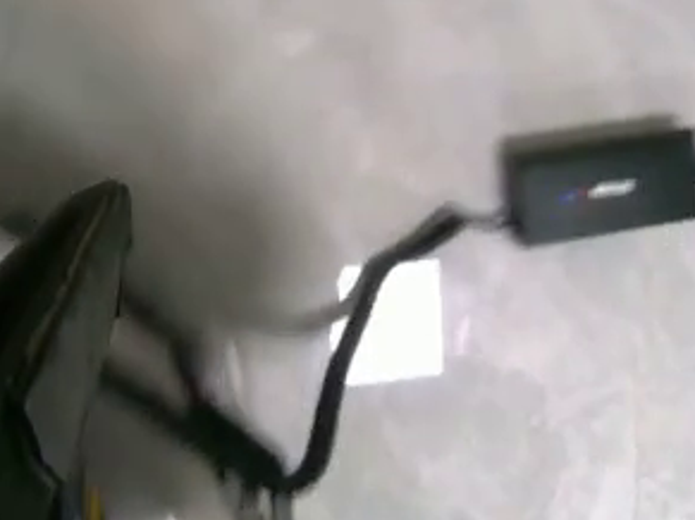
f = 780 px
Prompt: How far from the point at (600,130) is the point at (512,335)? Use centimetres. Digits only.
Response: 23.8

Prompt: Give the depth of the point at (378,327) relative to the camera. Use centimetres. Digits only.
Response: 82.5

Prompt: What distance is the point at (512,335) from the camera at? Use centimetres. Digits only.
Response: 84.5

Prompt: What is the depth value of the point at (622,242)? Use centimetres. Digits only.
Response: 83.4

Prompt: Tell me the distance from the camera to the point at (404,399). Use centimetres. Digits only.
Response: 83.7

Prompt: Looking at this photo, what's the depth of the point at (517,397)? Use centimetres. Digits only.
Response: 85.6

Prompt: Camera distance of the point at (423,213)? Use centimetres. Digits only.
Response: 80.8

